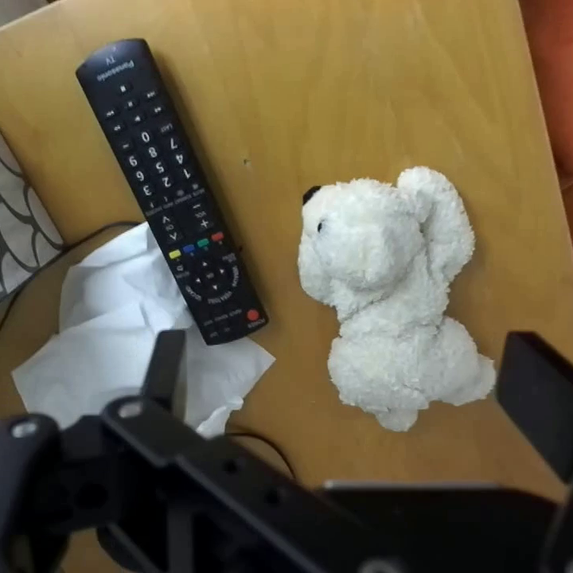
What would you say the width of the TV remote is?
Roughly 4.7 cm
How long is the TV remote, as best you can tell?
Roughly 21.2 cm
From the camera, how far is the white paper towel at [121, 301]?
Roughly 40.0 cm
